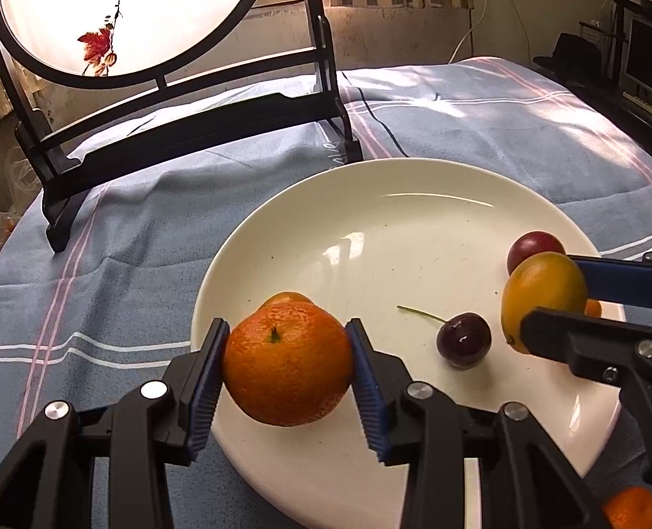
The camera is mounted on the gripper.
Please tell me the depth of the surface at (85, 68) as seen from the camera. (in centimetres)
Maybe 22.0 cm.
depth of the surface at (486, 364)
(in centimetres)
16.3 cm or so.
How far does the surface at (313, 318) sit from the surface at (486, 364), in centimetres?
Around 11.6 cm.
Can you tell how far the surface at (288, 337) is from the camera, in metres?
0.097 m.
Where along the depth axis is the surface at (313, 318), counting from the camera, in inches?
About 4.1 in.
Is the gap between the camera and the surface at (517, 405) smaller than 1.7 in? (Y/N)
N
